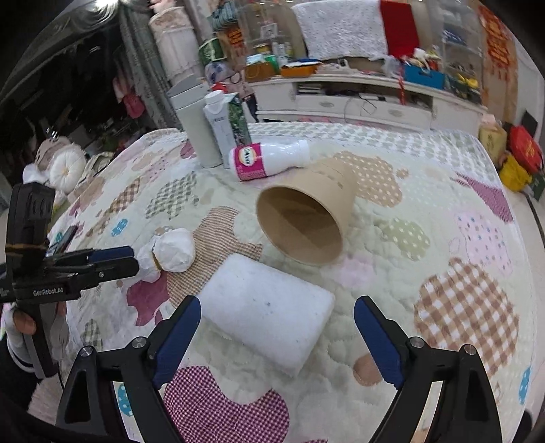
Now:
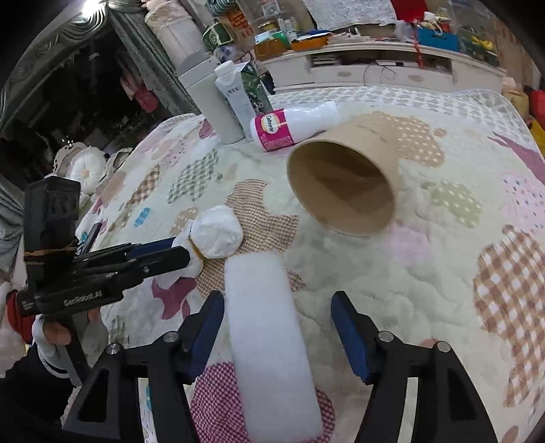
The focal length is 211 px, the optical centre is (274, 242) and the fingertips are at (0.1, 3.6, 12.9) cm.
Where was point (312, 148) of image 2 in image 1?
[275, 190]
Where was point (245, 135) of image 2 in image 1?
[223, 161]
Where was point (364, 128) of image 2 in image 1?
[323, 174]
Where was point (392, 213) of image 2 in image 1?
[341, 248]
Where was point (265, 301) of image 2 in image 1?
[228, 315]
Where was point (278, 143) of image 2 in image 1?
[252, 175]
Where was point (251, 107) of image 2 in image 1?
[232, 137]
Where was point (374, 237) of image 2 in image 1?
[326, 266]
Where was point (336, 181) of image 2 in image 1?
[298, 216]
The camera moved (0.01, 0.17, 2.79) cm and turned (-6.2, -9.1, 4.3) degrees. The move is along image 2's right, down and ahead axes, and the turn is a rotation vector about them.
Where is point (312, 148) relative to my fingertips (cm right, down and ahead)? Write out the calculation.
Same point in image 1: (275, 190)
Lens distortion: too large to triangulate
Depth by eye ≈ 13.3 cm
Right of the camera ≈ 2.6 cm
Down from the camera ≈ -6.5 cm
Offset = (right, down, depth) - fingertips = (2.6, -6.5, 13.3) - (0.1, 3.6, 12.9) = (2.5, -10.1, 0.4) cm
If I closed now, would that point be between the fingertips? no
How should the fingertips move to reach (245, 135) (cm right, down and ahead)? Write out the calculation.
Same point in image 1: (223, 161)
Lens distortion: too large to triangulate
Depth by eye ≈ 29.1 cm
Right of the camera ≈ -4.4 cm
Down from the camera ≈ -16.5 cm
Offset = (right, down, depth) - fingertips = (-4.4, -16.5, 29.1) - (0.1, 3.6, 12.9) = (-4.5, -20.1, 16.2) cm
If I closed now, would that point be between the fingertips? no
